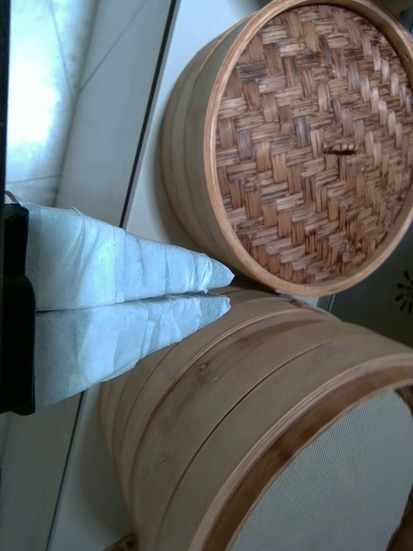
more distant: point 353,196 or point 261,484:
point 353,196
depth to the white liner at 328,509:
287 mm
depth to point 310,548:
288 mm
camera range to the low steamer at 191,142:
294 mm
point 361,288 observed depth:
549 mm
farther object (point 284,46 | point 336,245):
point 336,245
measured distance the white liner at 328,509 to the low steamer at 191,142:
300 mm
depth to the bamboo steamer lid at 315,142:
318 mm
